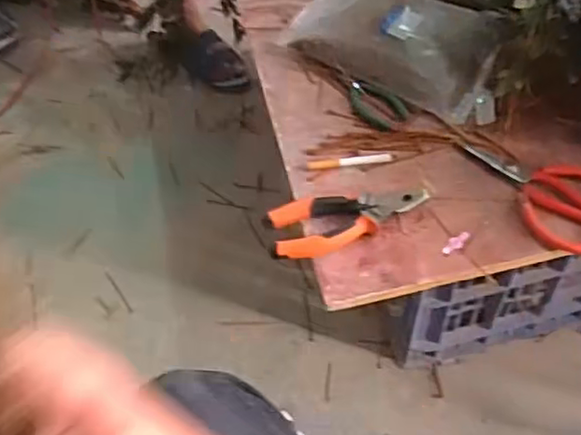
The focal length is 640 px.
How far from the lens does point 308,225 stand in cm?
60.5

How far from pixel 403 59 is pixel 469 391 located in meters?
0.521

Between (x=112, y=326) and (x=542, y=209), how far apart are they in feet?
2.331

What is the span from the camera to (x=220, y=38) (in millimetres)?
1323

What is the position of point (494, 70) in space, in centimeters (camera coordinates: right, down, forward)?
(22.7, -16.3, 69.2)

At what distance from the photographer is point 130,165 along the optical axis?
4.111ft

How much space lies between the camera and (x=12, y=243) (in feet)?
3.701

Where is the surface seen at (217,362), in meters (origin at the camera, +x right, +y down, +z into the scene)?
(-0.109, 0.219, 0.967)

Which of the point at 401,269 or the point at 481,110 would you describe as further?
the point at 481,110

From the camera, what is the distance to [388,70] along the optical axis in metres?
0.699

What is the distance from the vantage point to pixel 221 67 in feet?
4.411

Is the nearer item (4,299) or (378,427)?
(378,427)

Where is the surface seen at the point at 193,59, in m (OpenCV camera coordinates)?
(-0.201, -0.330, 1.345)

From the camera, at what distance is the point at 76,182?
122.6 centimetres

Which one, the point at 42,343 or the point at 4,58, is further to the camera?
the point at 4,58

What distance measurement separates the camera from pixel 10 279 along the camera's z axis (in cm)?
109.8

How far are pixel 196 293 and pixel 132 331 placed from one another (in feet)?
0.423

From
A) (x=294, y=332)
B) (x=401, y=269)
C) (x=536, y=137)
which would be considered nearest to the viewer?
(x=401, y=269)

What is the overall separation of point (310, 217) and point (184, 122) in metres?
0.788

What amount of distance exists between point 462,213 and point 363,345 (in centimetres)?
46.2

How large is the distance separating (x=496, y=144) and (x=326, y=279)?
9.52 inches

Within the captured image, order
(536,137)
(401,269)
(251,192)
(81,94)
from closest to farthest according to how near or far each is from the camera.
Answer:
(401,269), (536,137), (251,192), (81,94)

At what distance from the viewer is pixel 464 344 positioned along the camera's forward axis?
0.987m
